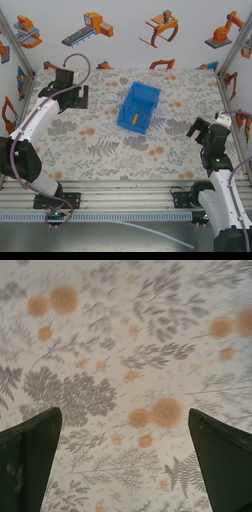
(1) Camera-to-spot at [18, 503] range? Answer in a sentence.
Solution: The camera sees the spot at [18, 503] at a depth of 3.5 inches.
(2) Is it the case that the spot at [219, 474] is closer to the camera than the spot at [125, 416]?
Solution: Yes
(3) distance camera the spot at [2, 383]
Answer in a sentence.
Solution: The spot at [2, 383] lies at roughly 12.3 inches from the camera.
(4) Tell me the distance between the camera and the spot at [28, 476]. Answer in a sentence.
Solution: The distance from the camera to the spot at [28, 476] is 3.9 inches.
